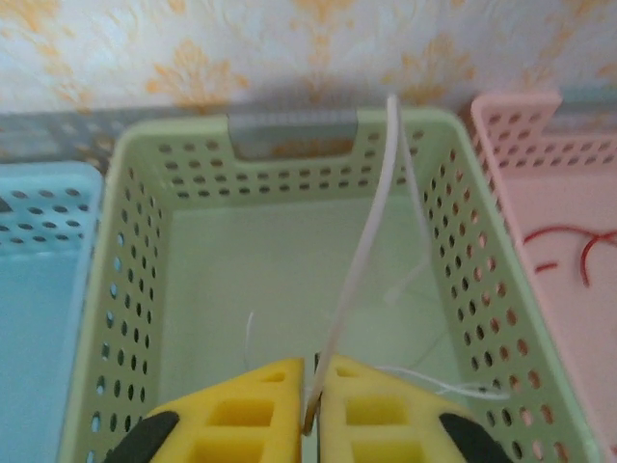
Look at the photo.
- depth from camera for the blue basket near x=50, y=200
- The blue basket near x=50, y=200 has a depth from the camera of 22.3cm.
- How far away is the pink basket near x=549, y=178 from the hand's fingertips?
- From the fingertips, the distance to the pink basket near x=549, y=178 comes to 31.1cm.
- Need the left-right offset of the blue basket near x=50, y=200 wrt the fingertips.
- I need to move sideways to line up with the blue basket near x=50, y=200, and the move is 15.3cm to the left.
- how much do we shift the wrist sideways to center the fingers on the green basket near x=215, y=236
- The TCP must translate sideways to align with the green basket near x=215, y=236, by 6.9cm to the left.
